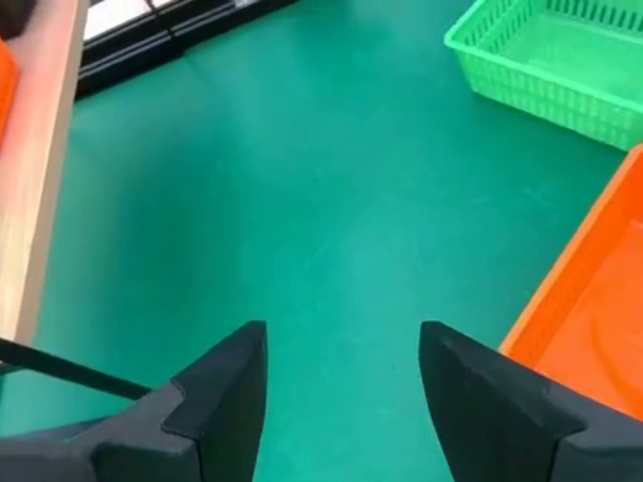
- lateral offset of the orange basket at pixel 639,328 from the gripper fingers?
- 18.3 centimeters right
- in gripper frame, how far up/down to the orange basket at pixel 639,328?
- 6.9 centimeters down
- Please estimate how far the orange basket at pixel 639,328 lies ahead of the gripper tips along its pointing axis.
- 14.5 centimeters
